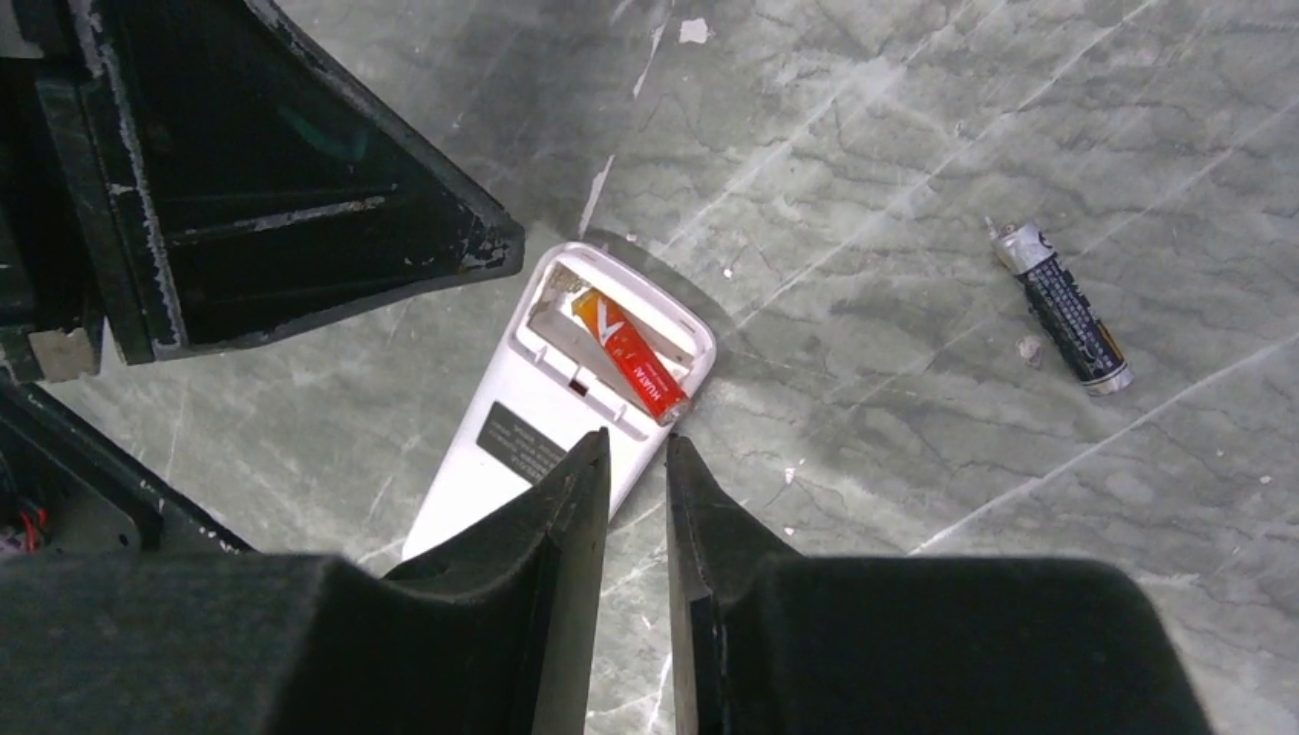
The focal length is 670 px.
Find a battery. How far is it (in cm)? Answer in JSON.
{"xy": [1062, 310], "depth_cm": 14.3}
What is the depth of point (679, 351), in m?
0.173
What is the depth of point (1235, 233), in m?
0.136
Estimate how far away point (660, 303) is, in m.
0.174
